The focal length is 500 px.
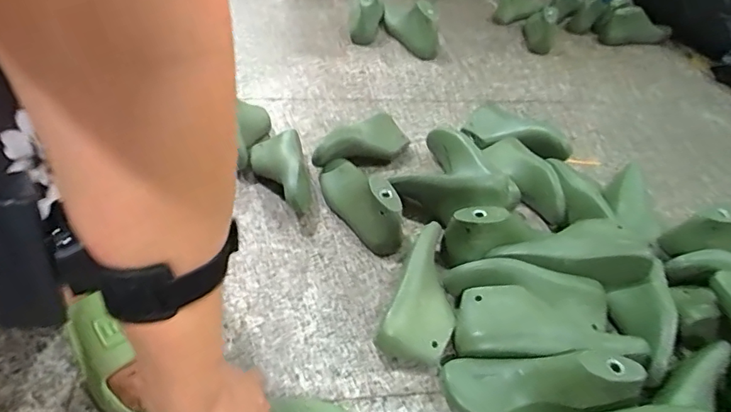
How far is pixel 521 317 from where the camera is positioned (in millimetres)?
529

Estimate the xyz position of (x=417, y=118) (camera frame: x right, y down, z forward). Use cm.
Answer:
(9.3, -15.7, 89.7)

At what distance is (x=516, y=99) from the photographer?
100.2 cm

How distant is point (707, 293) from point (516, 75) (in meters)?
0.656

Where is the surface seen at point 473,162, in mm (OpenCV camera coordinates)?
(160, -65, 740)

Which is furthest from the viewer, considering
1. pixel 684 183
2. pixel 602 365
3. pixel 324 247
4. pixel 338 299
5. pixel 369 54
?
pixel 369 54

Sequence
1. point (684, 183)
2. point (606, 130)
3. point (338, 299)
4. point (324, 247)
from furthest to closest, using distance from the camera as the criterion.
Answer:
1. point (606, 130)
2. point (684, 183)
3. point (324, 247)
4. point (338, 299)

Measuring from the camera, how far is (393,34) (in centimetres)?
115.9

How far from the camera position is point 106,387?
0.462 m

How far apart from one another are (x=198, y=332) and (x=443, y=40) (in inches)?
40.38

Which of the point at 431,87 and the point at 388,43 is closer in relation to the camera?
the point at 431,87

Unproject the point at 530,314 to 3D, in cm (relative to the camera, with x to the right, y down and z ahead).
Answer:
(17.6, 11.5, 53.0)

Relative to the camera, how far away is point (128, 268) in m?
0.217

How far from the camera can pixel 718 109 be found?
1.047 m

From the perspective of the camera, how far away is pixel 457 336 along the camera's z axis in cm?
54.5

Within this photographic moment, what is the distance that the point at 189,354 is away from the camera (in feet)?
0.862

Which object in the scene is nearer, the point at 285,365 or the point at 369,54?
the point at 285,365

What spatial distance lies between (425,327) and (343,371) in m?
0.098

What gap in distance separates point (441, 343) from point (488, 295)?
72mm

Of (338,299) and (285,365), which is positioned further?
(338,299)

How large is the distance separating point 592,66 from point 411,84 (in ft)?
1.441

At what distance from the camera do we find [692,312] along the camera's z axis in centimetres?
59.5

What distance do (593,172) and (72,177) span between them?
2.710 feet
